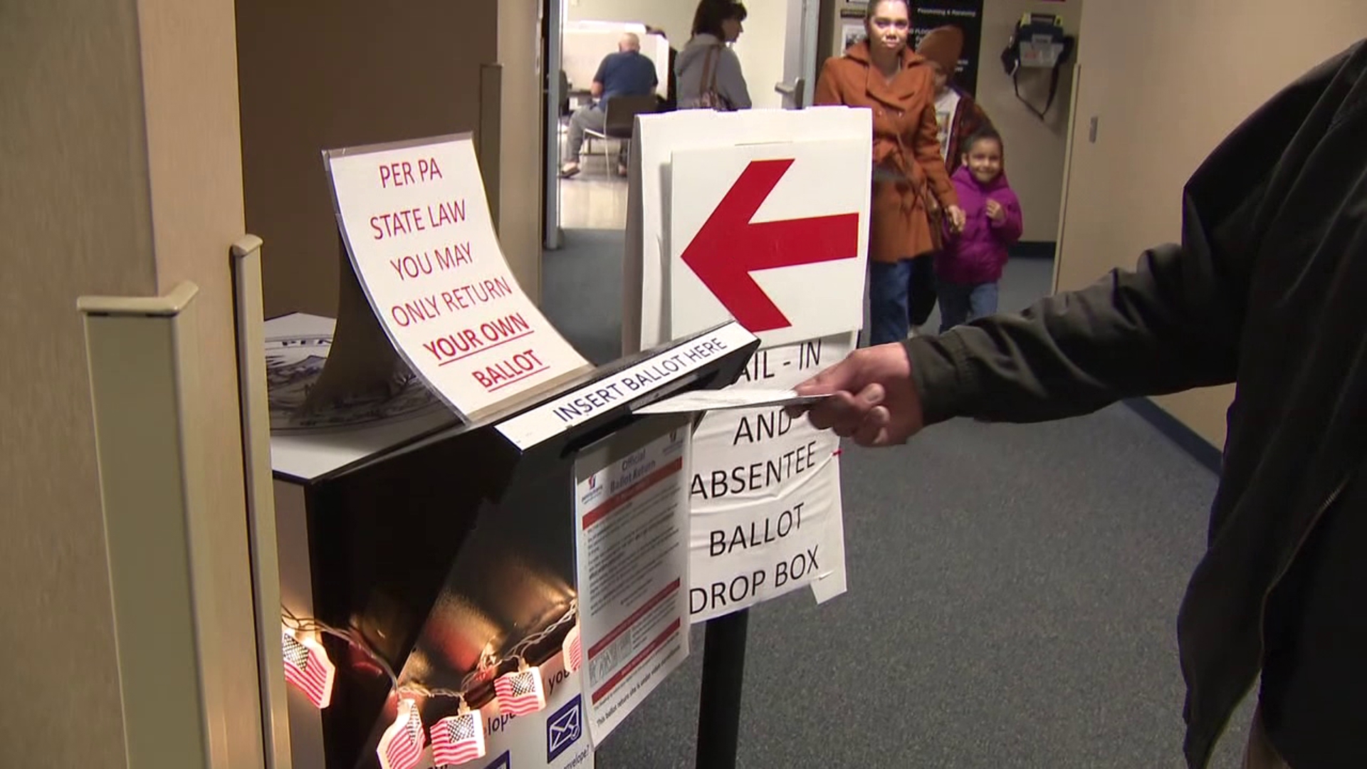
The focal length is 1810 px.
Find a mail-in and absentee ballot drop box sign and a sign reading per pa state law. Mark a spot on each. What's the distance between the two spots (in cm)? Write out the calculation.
Mail-in and absentee ballot drop box sign: pixel (787, 293), depth ≈ 186.7 cm
Sign reading per pa state law: pixel (442, 273), depth ≈ 146.2 cm
Gap across the image ≈ 30.3 cm
Depth gap = 186.7 - 146.2 = 40.5 cm
Straight-line distance = sqrt(gap across the image^2 + depth gap^2) = sqrt(30.3^2 + 40.5^2) = 50.6 cm
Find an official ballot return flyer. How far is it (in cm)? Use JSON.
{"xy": [632, 565], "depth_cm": 164.0}
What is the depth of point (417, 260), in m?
1.437
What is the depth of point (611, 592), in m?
1.606
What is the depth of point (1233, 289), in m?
1.651
